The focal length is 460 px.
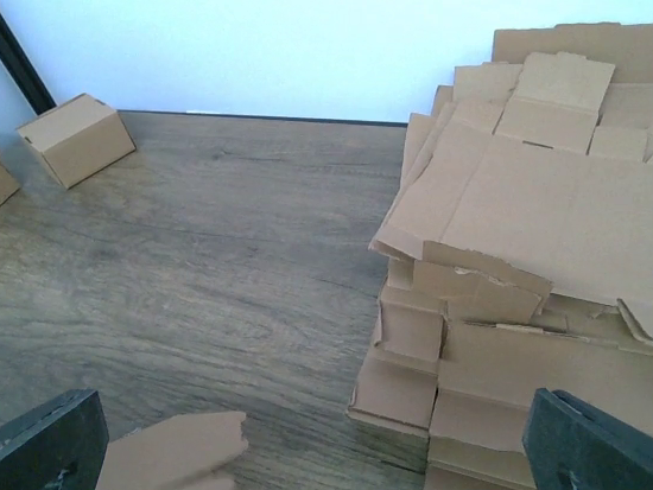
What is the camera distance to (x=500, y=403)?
324 millimetres

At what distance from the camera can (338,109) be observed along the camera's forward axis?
649 mm

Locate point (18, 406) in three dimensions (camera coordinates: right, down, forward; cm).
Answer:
(-26.7, 14.0, 38.5)

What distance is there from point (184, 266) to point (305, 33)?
1.084ft

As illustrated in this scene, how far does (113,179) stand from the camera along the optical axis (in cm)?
60.8

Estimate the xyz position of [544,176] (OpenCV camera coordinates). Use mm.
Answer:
(210, -67, 455)

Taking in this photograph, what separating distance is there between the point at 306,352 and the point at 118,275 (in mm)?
232

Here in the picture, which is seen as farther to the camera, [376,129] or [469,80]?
[376,129]

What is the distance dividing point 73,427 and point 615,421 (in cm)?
9.8

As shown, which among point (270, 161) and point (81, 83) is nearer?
point (270, 161)

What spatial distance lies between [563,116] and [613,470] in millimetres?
497

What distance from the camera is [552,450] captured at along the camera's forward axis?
0.094 m

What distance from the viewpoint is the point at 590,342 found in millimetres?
344

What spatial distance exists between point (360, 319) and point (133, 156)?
0.430 m

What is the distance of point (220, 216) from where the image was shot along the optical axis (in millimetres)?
523

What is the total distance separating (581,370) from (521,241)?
4.63 inches

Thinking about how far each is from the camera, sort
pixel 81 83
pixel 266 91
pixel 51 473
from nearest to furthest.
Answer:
pixel 51 473 < pixel 266 91 < pixel 81 83

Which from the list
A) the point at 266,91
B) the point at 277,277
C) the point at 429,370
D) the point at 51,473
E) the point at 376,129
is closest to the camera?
the point at 51,473

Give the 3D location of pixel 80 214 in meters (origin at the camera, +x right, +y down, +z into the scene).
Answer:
(-0.308, -0.039, 0.565)

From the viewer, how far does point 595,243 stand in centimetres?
39.1

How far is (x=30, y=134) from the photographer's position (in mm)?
598

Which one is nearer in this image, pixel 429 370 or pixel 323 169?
pixel 429 370

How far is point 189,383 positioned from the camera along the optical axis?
1.242ft
